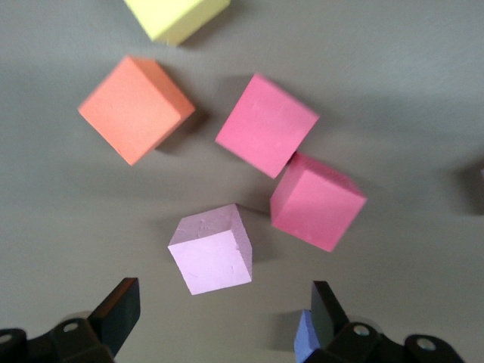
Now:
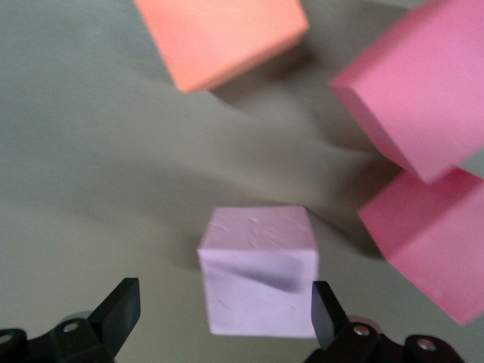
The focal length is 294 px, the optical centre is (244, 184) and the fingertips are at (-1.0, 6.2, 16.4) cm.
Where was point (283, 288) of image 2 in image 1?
[221, 256]
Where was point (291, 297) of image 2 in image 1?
[228, 261]
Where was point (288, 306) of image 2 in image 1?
[229, 267]
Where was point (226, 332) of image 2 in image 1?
[200, 292]
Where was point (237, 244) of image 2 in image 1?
[189, 238]
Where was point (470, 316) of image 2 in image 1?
[332, 244]
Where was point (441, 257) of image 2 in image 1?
[300, 216]
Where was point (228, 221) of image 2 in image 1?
[186, 225]
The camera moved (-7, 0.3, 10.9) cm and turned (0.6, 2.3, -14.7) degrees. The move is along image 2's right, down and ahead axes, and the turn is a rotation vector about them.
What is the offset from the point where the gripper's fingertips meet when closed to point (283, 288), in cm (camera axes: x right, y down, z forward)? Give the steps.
Same point in image 1: (221, 256)
Lens distortion: small
Corrected for the turn = (221, 256) rotated by (-0.6, -2.3, 14.7) degrees = (191, 250)
Parallax in x = 191 - 283 = -92 px
Pixels from centre = 191 - 244 = -53 px
Depth = (focal length · move right - pixels from centre · move ahead) / parallax = (294 · (-7) - (-53) · 10.9) / (-92) = (-2058 - (-577.7)) / (-92) = -1480.3 / (-92) = 16.1 cm
Right of the camera = (x - centre x) · depth / focal length = (283 - 244) · 16.1 / 294 = 2.1 cm
Down from the camera = (y - centre y) · depth / focal length = (288 - 184) · 16.1 / 294 = 5.7 cm
From the fingertips = (right, down, depth) - fingertips = (2.1, 5.7, 16.1) - (-1.0, 6.2, 16.4) = (3.1, -0.5, -0.3) cm
Would the fingertips close on that exact spot? maybe
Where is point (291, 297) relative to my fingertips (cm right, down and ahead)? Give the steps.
Same point in image 1: (228, 261)
Lens distortion: small
Corrected for the turn = (228, 261) rotated by (-0.6, -2.3, 14.7) degrees = (197, 256)
Parallax in x = 197 - 291 = -94 px
Pixels from centre = 197 - 244 = -47 px
Depth = (focal length · move right - pixels from centre · move ahead) / parallax = (294 · (-7) - (-47) · 10.9) / (-94) = (-2058 - (-512.3)) / (-94) = -1545.7 / (-94) = 16.4 cm
Right of the camera = (x - centre x) · depth / focal length = (291 - 244) · 16.4 / 294 = 2.6 cm
Down from the camera = (y - centre y) · depth / focal length = (297 - 184) · 16.4 / 294 = 6.3 cm
From the fingertips = (right, down, depth) - fingertips = (2.6, 6.3, 16.4) - (-1.0, 6.2, 16.4) = (3.6, 0.1, 0.0) cm
Would the fingertips close on that exact spot? maybe
